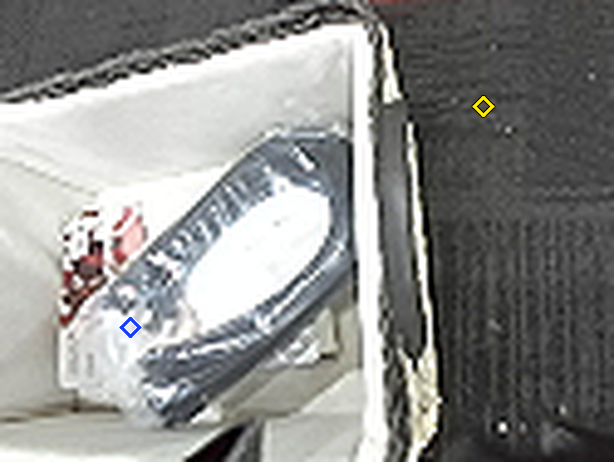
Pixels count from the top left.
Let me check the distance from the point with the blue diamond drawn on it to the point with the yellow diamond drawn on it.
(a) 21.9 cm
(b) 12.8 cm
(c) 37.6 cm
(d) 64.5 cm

(c) 37.6 cm

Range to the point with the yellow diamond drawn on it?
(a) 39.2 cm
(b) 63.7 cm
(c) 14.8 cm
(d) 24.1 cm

(a) 39.2 cm

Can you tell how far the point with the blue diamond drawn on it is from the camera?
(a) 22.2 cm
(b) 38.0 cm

(b) 38.0 cm

